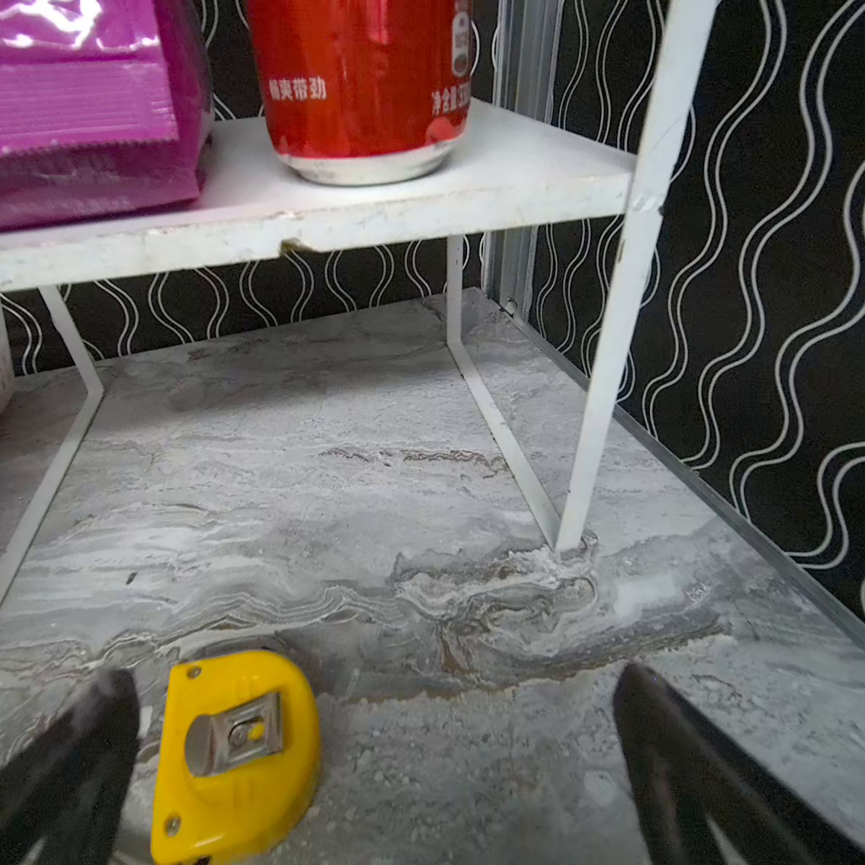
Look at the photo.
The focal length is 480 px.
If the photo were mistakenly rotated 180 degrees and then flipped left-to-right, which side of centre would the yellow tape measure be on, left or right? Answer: left
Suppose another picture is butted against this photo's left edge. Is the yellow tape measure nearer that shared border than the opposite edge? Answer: yes
